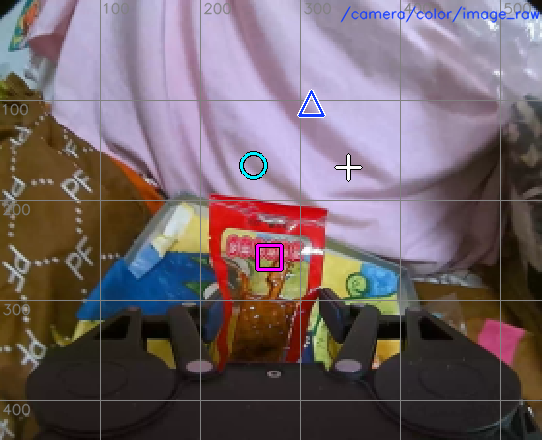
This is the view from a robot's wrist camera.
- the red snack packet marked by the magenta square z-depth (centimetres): 13.5
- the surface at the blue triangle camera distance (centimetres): 28.4
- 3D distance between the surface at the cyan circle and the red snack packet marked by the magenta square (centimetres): 19.2
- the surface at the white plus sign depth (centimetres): 31.7
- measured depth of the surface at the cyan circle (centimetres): 30.0
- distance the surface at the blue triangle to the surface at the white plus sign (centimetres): 9.7
